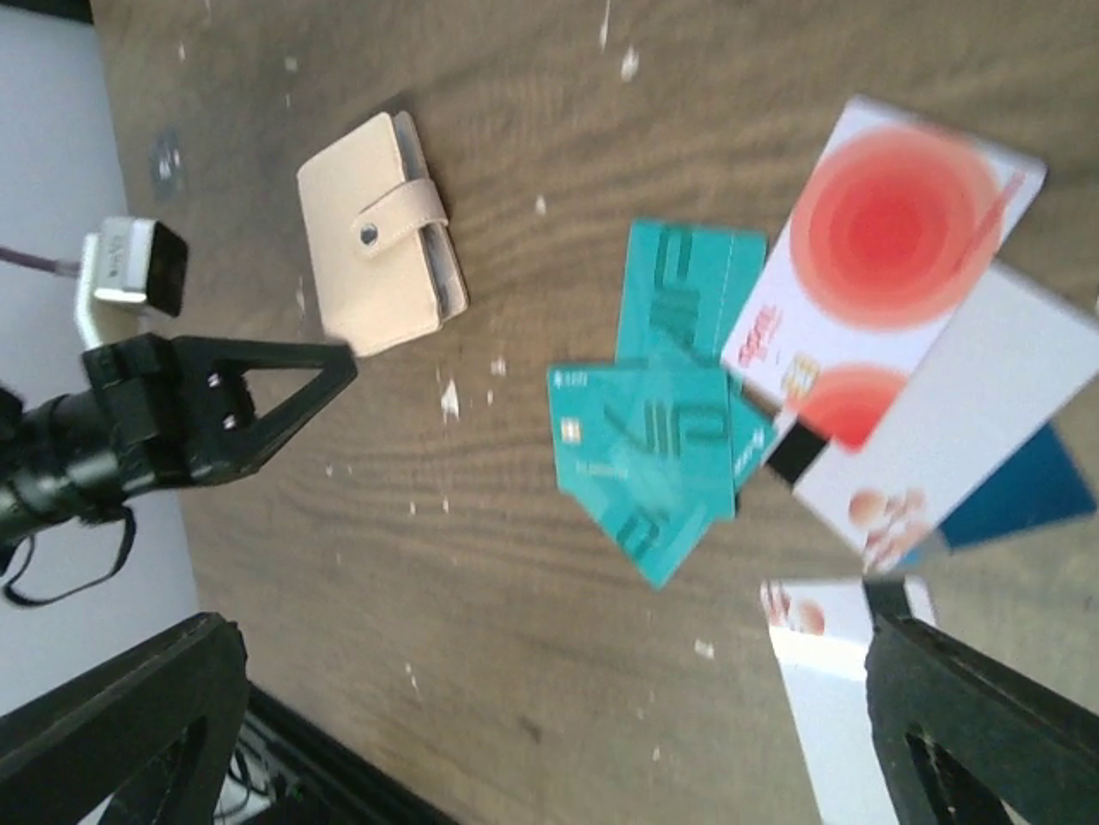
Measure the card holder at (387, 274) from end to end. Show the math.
True span ≈ 10.8 cm
Opposite edges: (351, 133), (401, 340)
Span in pixels = √((401 − 351)² + (340 − 133)²) = 213 px
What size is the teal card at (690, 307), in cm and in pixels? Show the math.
True span ≈ 4.7 cm
Opposite edges: (684, 364), (699, 227)
Span in pixels = √((699 − 684)² + (364 − 227)²) = 138 px
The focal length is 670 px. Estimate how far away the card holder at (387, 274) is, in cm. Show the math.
Depth = focal length × true span ÷ span in pixels = 670 × 10.8 ÷ 213 = 34.0 cm
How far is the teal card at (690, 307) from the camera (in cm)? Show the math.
Depth = focal length × true span ÷ span in pixels = 670 × 4.7 ÷ 138 = 22.8 cm
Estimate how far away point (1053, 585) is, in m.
0.17
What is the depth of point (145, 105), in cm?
59.4
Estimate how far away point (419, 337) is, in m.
0.35
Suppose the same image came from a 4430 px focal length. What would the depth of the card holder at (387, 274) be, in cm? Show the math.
Depth = focal length × true span ÷ span in pixels = 4430 × 10.8 ÷ 213 = 224.6 cm
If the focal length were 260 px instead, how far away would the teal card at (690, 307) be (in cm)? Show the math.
Depth = focal length × true span ÷ span in pixels = 260 × 4.7 ÷ 138 = 8.9 cm
